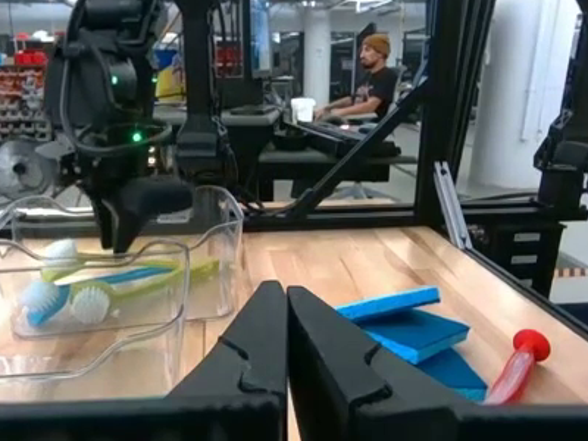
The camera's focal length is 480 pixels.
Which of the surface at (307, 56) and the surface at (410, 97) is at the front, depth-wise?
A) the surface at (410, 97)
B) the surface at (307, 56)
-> A
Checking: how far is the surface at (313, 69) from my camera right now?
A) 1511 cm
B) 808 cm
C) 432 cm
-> C
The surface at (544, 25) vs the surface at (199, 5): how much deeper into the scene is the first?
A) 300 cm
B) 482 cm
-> A
